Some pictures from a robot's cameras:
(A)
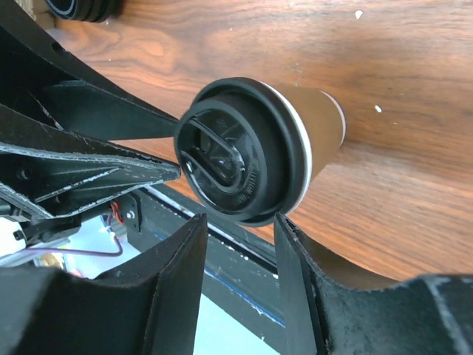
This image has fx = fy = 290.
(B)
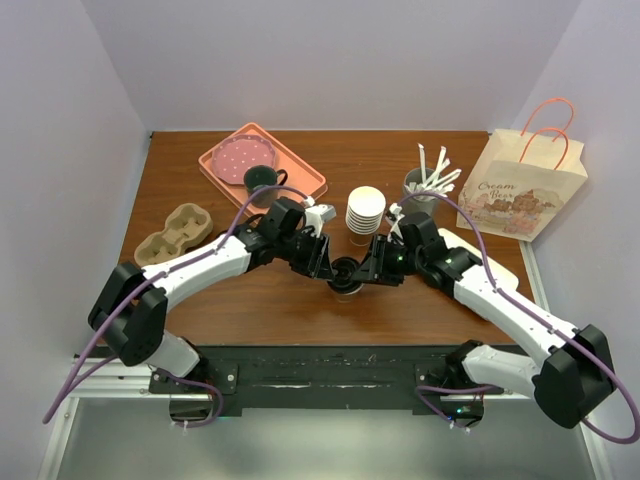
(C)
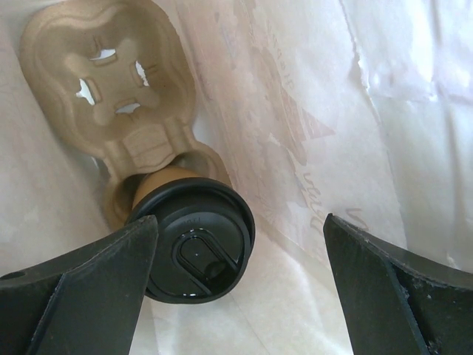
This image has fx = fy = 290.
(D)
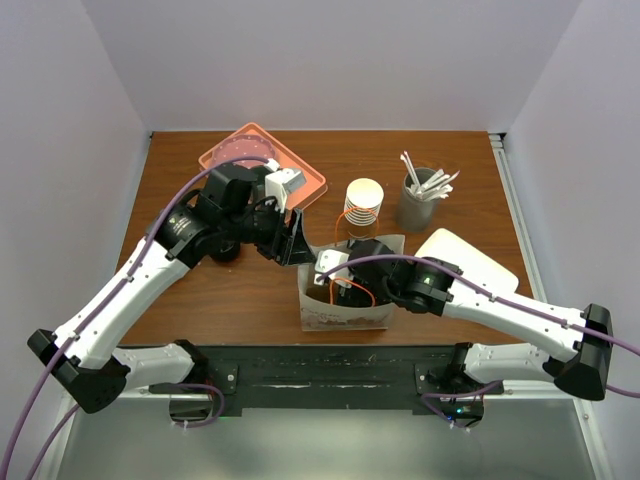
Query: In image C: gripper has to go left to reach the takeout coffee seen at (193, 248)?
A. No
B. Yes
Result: B. Yes
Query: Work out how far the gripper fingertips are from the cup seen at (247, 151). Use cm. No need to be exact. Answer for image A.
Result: 3 centimeters
